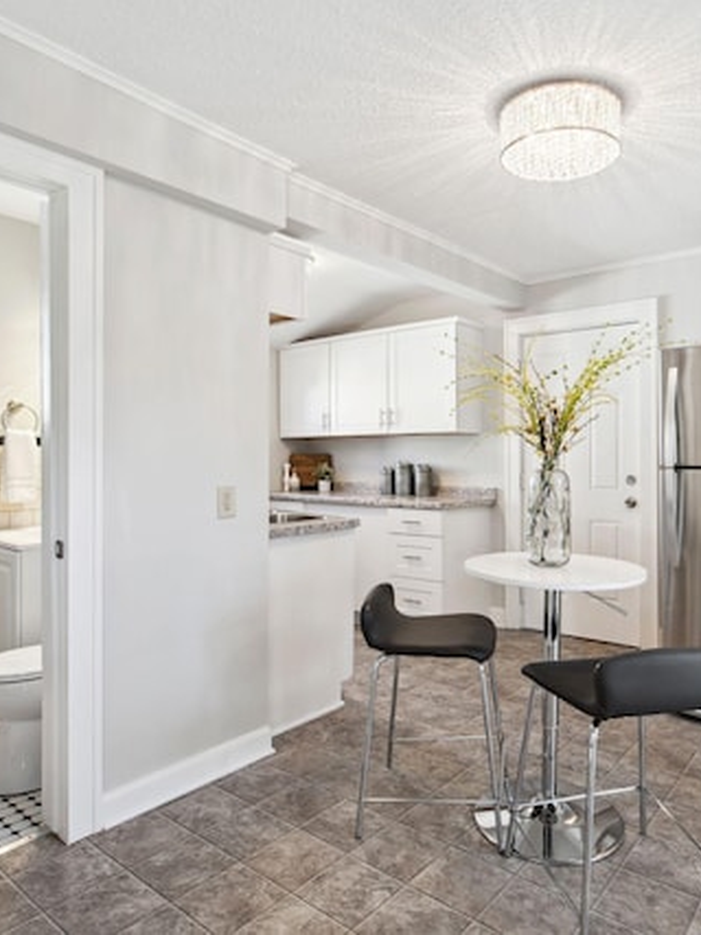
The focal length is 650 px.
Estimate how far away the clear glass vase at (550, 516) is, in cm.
221.7
